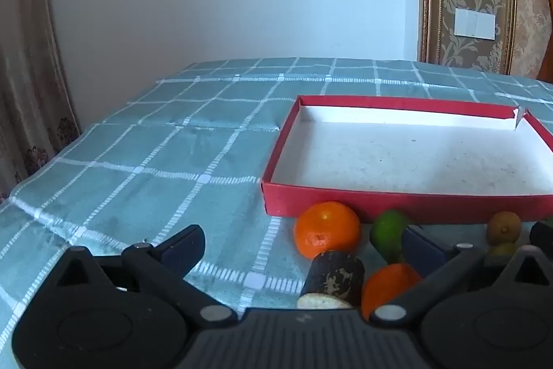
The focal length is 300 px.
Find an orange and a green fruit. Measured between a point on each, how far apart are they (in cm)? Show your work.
Orange: pixel (330, 225), depth ≈ 18.3 cm
Green fruit: pixel (386, 234), depth ≈ 18.3 cm
Offset across the image ≈ 3.7 cm
Depth offset = 18.3 - 18.3 = 0.0 cm
Straight-line distance = √(offset across the image² + depth offset²) = √(3.7² + 0.0²) = 3.7 cm
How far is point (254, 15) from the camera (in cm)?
81.0
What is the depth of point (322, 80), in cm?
53.0
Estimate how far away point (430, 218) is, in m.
0.21
